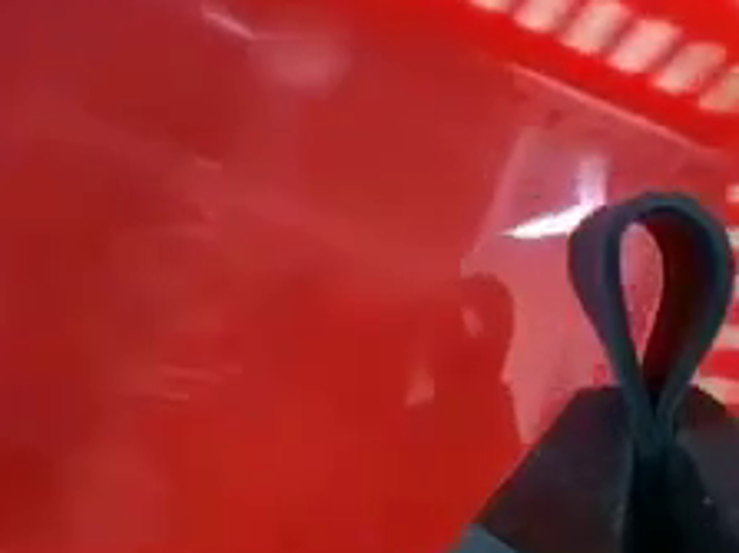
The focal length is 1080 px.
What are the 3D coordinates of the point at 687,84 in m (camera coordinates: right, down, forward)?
(0.042, -0.025, 0.136)

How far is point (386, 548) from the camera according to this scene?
0.460ft

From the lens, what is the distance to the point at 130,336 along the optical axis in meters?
0.14

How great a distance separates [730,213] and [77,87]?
0.286 ft

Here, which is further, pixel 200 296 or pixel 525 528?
pixel 200 296

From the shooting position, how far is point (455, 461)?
14.2 cm

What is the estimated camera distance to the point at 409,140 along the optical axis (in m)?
0.14

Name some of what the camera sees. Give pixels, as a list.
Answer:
- dark rubber band (647,296)

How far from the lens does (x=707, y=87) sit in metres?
0.14

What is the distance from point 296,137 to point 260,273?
0.060 feet

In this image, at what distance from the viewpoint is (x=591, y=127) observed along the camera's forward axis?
0.15 m

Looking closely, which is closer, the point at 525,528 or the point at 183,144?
the point at 525,528

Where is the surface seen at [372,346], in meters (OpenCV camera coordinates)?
(0.001, 0.009, 0.142)

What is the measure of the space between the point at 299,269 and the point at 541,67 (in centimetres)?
4.2

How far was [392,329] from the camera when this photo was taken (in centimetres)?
14.3

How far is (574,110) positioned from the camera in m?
0.15

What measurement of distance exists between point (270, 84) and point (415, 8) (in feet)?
0.07
